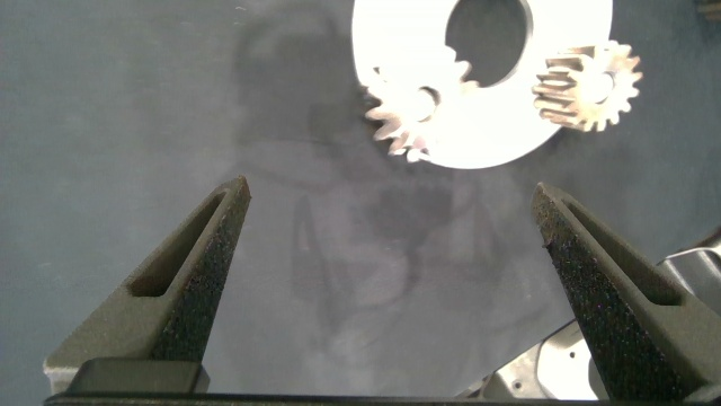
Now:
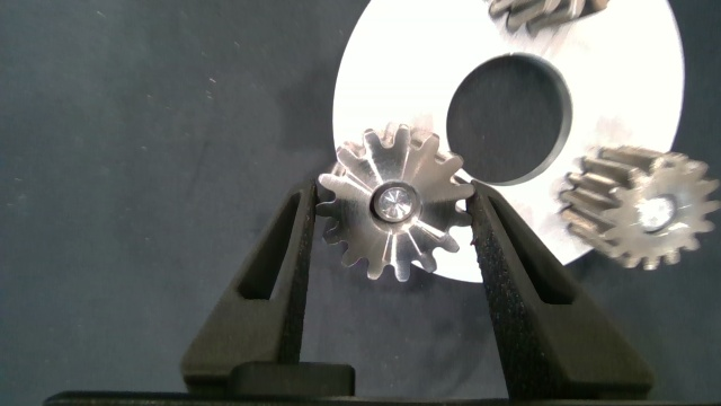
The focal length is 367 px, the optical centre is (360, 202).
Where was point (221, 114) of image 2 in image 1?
[249, 35]
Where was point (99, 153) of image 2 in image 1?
[145, 72]
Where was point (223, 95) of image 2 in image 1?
[251, 18]
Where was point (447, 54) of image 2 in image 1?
out of view
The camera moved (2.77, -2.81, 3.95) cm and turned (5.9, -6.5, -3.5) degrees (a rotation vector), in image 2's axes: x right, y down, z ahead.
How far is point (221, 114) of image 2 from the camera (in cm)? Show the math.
In image 1: (249, 35)
Lens distortion: small
Corrected for the turn = (249, 35) rotated by (-5.9, 6.5, 3.5) degrees = (305, 78)
Parallax in x = 305 - 221 = 84 px
Pixels from centre = 305 - 360 = -55 px
Depth = (focal length * move right - pixels from centre * move ahead) / parallax = (367 * 2.77 - (-55) * 3.95) / 84 = (1016.59 - (-217.25)) / 84 = 1233.84 / 84 = 14.7 cm
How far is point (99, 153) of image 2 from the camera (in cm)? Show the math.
In image 1: (145, 72)
Lens distortion: small
Corrected for the turn = (145, 72) rotated by (-5.9, 6.5, 3.5) degrees = (209, 109)
Parallax in x = 209 - 99 = 110 px
Pixels from centre = 209 - 360 = -151 px
Depth = (focal length * move right - pixels from centre * move ahead) / parallax = (367 * 2.77 - (-151) * 3.95) / 110 = (1016.59 - (-596.45)) / 110 = 1613.04 / 110 = 14.7 cm
